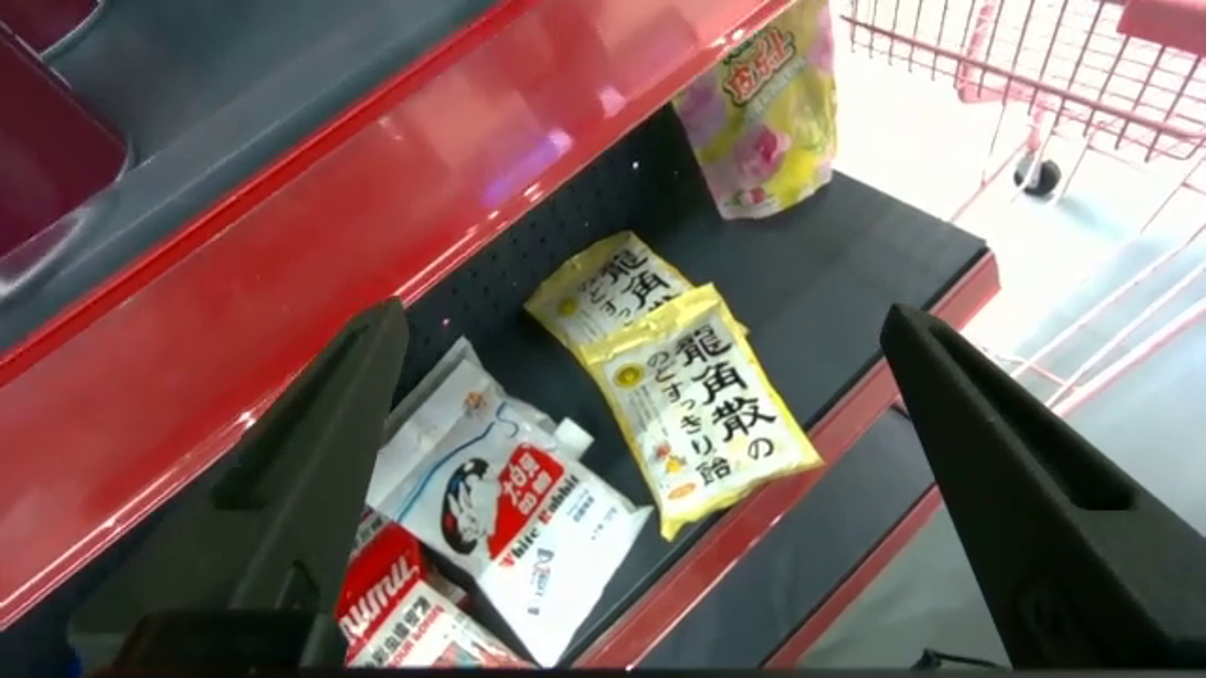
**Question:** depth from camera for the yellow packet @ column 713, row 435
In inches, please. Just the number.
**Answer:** 19.3

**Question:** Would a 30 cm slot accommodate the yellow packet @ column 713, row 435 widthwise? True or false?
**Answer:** true

